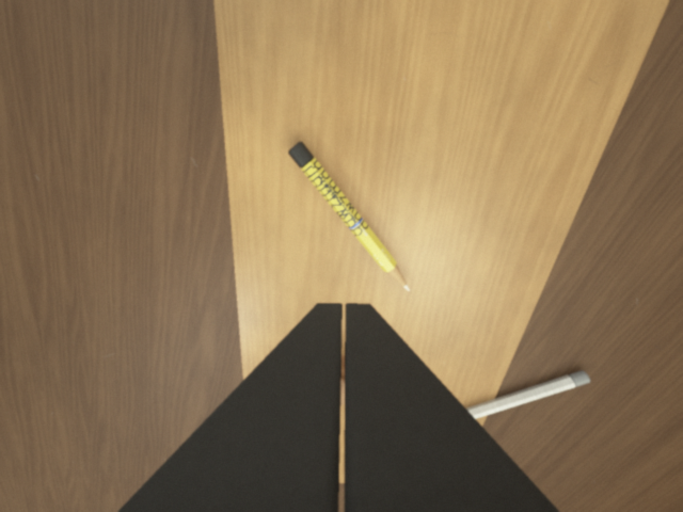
The lateral correction needed for the pencil located at column 529, row 394 is to the right.
In the photo, point column 196, row 398 is found to the left of the gripper.
The pencil located at column 345, row 210 lies roughly four inches from the fingertips.
The hand-frame displacement from the fingertips to point column 282, row 53 is one inch to the left, three inches up and four inches forward.
Judging by the wrist camera, the tool tip reaches alignment with the pencil located at column 529, row 394 by moving down.
From the wrist cam's viewpoint, getting the tool on point column 196, row 398 means going down.
Measured at the fingertips, my distance to point column 395, row 242 is four inches.
